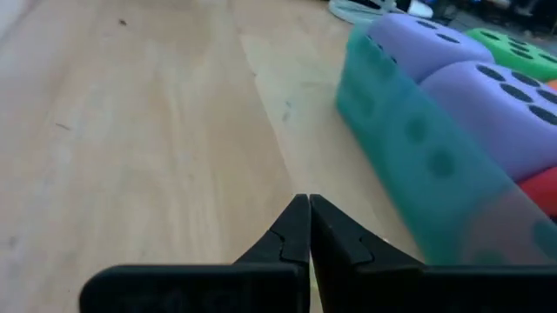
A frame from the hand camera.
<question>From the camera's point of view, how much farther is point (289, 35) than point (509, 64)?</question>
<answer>15.6 cm.</answer>
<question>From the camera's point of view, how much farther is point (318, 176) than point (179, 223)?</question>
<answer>4.8 cm.</answer>
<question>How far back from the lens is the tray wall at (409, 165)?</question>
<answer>17.8 cm.</answer>
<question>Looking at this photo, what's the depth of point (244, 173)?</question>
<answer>17.5 cm.</answer>
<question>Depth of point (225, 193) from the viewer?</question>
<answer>16.1 cm.</answer>
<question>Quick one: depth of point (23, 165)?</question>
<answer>14.4 cm.</answer>
